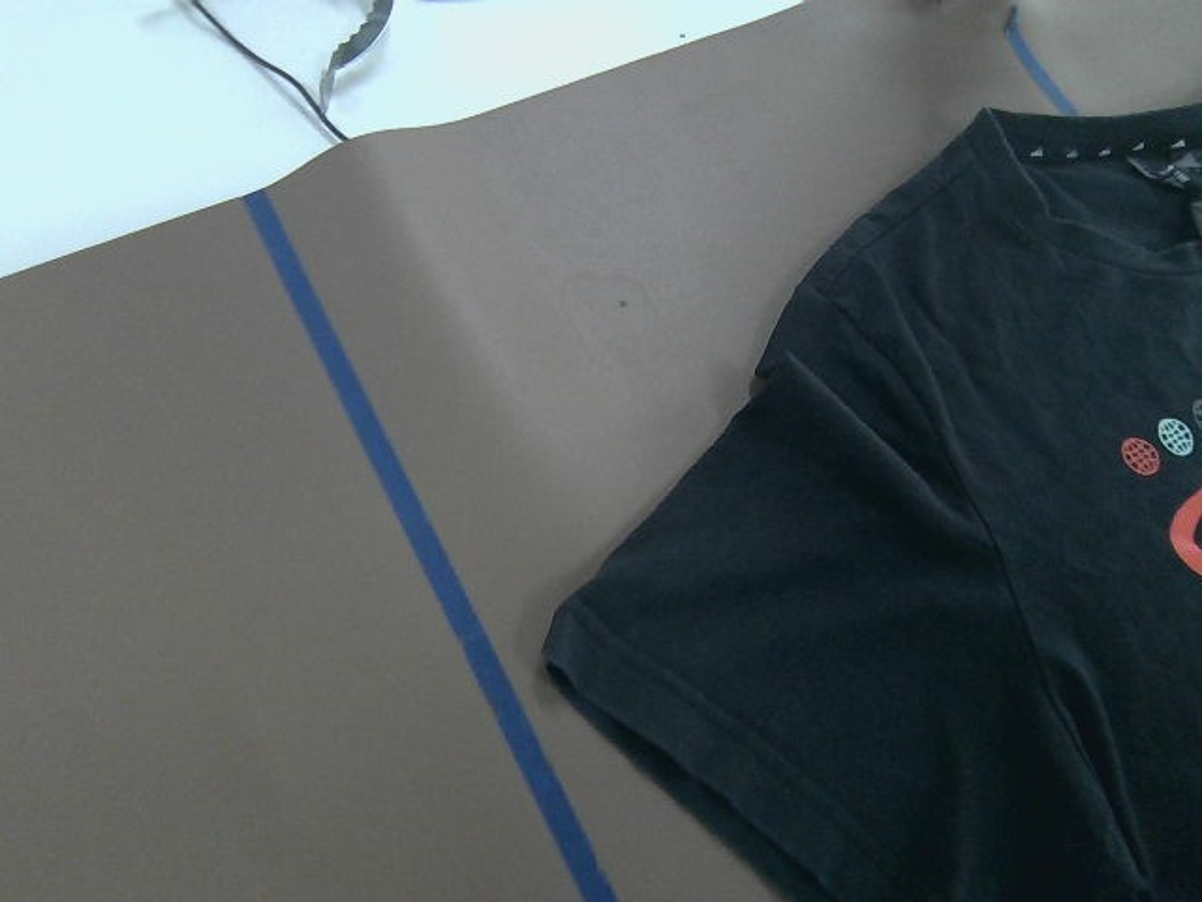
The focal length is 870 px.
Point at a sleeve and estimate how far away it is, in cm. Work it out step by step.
Location: (791, 634)
Edge pixels: (716, 796), (957, 476)
Span in the image = √((957 - 716)² + (796 - 476)²) = 401 px
True span ≈ 16.2 cm
Distance = focal length × true span / span in the image = 870 × 16.2 / 401 = 35.1 cm
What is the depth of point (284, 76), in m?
0.52
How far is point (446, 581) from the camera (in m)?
0.32
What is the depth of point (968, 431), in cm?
37.0
